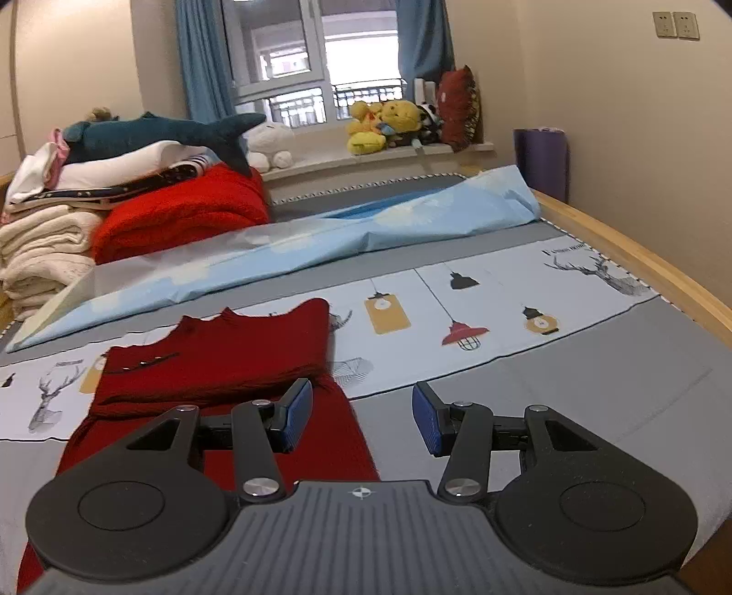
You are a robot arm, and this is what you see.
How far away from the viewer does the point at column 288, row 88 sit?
1.725 m
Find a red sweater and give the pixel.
column 219, row 366
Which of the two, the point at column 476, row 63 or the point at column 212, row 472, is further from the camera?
the point at column 476, row 63
